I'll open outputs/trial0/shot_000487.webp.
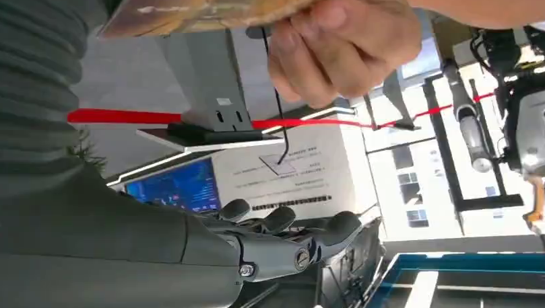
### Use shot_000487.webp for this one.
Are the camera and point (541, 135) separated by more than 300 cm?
No.

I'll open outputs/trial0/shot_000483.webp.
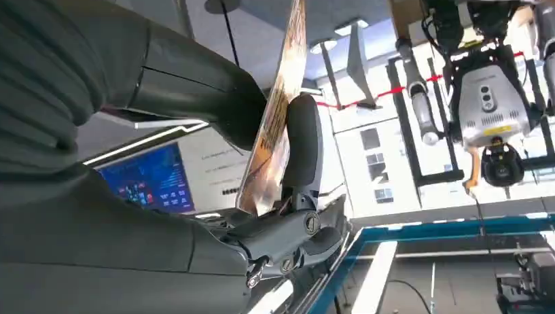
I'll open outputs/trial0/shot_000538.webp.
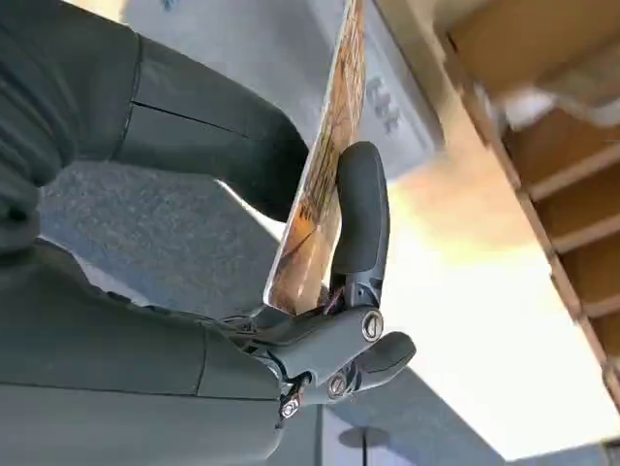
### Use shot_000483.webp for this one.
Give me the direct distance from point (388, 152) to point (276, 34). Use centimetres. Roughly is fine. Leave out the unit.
327

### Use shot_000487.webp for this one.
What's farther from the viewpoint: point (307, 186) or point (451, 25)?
point (307, 186)

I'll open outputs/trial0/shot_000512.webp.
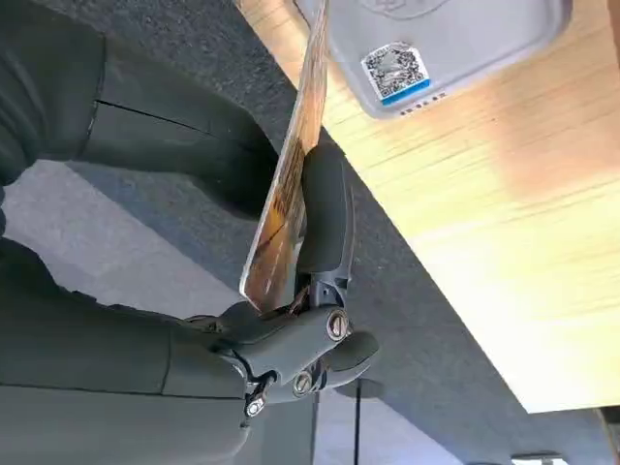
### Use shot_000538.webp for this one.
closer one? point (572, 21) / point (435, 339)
point (572, 21)

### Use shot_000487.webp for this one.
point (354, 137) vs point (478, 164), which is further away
point (354, 137)

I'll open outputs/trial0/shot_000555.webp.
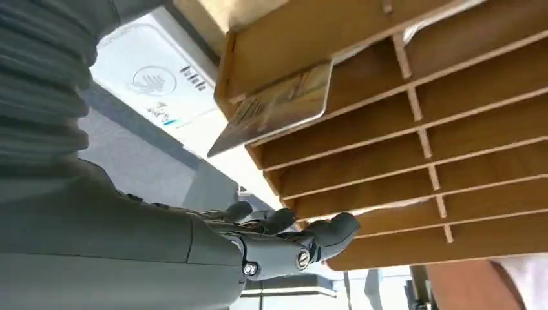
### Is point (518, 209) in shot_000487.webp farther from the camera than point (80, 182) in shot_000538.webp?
Yes.

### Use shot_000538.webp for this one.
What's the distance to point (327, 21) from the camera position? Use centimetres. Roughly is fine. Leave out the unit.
16

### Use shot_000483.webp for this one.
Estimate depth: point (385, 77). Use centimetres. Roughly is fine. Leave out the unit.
530

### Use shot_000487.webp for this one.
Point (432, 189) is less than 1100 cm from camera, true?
Yes.

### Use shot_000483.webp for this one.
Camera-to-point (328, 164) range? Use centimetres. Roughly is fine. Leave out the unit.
540

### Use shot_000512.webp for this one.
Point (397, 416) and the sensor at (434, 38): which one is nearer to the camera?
sensor at (434, 38)

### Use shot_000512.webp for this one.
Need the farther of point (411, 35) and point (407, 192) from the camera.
point (407, 192)

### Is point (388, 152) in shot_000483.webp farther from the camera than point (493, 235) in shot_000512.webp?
Yes.

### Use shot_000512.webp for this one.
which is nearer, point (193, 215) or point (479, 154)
point (479, 154)

